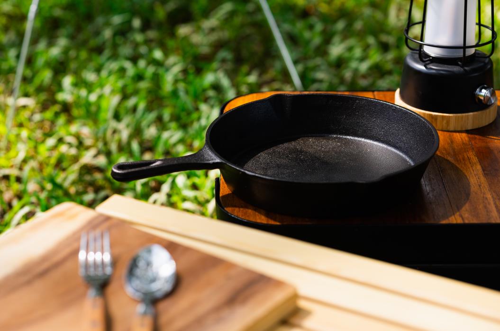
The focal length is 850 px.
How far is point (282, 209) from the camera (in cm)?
90.3
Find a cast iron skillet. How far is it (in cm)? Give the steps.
Pixel: (308, 153)
Edges: (113, 168), (436, 148)
Span in the image = sqrt((436 - 113)^2 + (168 - 148)^2) = 324 px
Actual span ≈ 38.2 cm
Distance from the camera = focal length * actual span / span in the image = 850 * 38.2 / 324 = 100.2 cm
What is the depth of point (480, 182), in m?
0.956
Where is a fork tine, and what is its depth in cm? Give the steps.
Pixel: (82, 253)
Edges: (81, 275), (84, 231)
Span in the image = sqrt((84 - 81)^2 + (275 - 231)^2) = 44 px
Actual span ≈ 3.9 cm
Distance from the camera = focal length * actual span / span in the image = 850 * 3.9 / 44 = 75.3 cm
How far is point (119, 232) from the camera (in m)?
0.799
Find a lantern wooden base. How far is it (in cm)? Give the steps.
Pixel: (453, 117)
Edges: (394, 102), (494, 119)
Span in the image = sqrt((494 - 394)^2 + (119 - 102)^2) = 101 px
Actual span ≈ 12.7 cm
Distance from the camera = focal length * actual span / span in the image = 850 * 12.7 / 101 = 106.9 cm
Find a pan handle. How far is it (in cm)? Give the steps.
Pixel: (165, 166)
Edges: (111, 174), (218, 158)
Span in the image = sqrt((218 - 111)^2 + (174 - 158)^2) = 108 px
Actual span ≈ 11.4 cm
Distance from the camera = focal length * actual span / span in the image = 850 * 11.4 / 108 = 89.7 cm
